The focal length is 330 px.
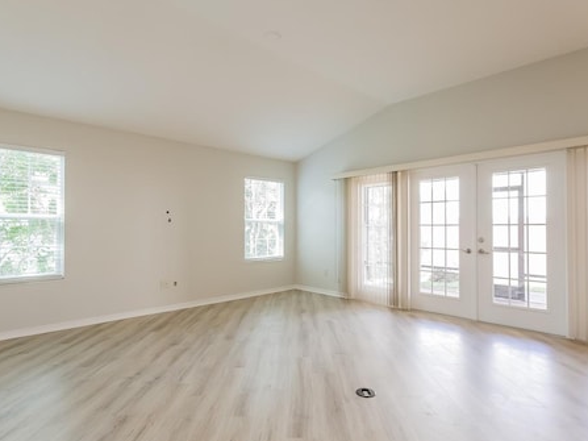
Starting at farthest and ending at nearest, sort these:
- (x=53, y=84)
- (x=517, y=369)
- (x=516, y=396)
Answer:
(x=53, y=84) > (x=517, y=369) > (x=516, y=396)

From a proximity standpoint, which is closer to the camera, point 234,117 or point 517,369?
point 517,369

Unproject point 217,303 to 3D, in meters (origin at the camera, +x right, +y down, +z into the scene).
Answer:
(-1.22, 1.34, 5.25)

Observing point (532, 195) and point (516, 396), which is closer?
point (516, 396)

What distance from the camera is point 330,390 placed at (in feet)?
7.83

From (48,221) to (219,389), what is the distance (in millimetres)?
3004

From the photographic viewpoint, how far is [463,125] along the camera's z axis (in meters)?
4.41

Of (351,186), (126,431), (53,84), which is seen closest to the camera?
(126,431)

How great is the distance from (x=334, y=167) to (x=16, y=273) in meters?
4.69

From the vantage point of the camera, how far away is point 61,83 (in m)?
3.40

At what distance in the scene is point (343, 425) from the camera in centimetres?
193

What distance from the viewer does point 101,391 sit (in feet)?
7.69

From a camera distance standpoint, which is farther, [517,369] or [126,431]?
[517,369]

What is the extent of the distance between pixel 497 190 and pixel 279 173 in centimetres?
360

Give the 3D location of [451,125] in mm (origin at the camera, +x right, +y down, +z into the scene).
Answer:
(2103, -1249, 4514)

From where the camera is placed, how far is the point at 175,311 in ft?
15.6

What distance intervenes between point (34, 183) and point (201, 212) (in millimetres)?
2113

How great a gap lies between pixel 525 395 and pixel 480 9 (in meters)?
3.13

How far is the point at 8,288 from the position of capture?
3.56 m

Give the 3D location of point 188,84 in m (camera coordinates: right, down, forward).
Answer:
(-1.20, -1.52, 3.83)

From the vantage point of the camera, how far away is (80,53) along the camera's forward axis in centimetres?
308

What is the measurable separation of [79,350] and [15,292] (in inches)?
46.0

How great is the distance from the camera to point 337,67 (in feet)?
13.0
